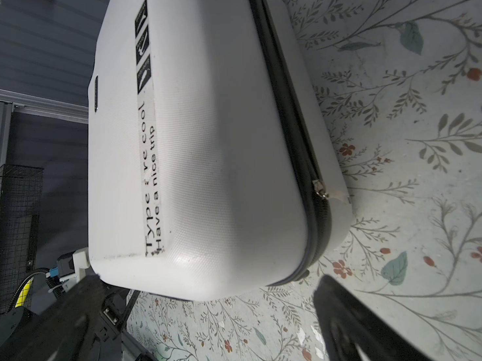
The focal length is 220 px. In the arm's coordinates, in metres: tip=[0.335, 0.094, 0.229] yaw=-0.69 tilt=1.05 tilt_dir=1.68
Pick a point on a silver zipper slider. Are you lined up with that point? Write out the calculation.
Silver zipper slider: at (319, 185)
Spot straight below the gripper: (319, 253)
Error right in the picture ≈ 0.002 m
Error up in the picture ≈ 0.046 m
Picture right, in the arm's axes = (cos(yaw), sin(yaw)) = (cos(-0.69), sin(-0.69)) = (0.771, -0.637)
Picture up, in the arm's axes = (-sin(yaw), cos(yaw)) = (0.637, 0.771)
Move = error right × picture right + error up × picture up = 0.002 × (0.771, -0.637) + 0.046 × (0.637, 0.771) = (0.031, 0.034) m
New position = tip + move = (0.335, 0.094) + (0.031, 0.034) = (0.366, 0.128) m
Length of the move = √(0.031² + 0.034²) = 0.046 m
Lined up (within 0.02 m)? 0.046 ≥ 0.02, so no
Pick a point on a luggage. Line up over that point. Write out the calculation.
Luggage: at (221, 205)
Spot straight below the gripper: (319, 253)
Error right in the picture ≈ -0.015 m
Error up in the picture ≈ 0.032 m
Picture right, in the arm's axes = (cos(yaw), sin(yaw)) = (cos(-0.69), sin(-0.69)) = (0.771, -0.637)
Picture up, in the arm's axes = (-sin(yaw), cos(yaw)) = (0.637, 0.771)
Move = error right × picture right + error up × picture up = -0.015 × (0.771, -0.637) + 0.032 × (0.637, 0.771) = (0.009, 0.034) m
New position = tip + move = (0.335, 0.094) + (0.009, 0.034) = (0.344, 0.128) m
Length of the move = √(0.009² + 0.034²) = 0.035 m
Lined up already (within 0.02 m)? 0.035 ≥ 0.02, so no
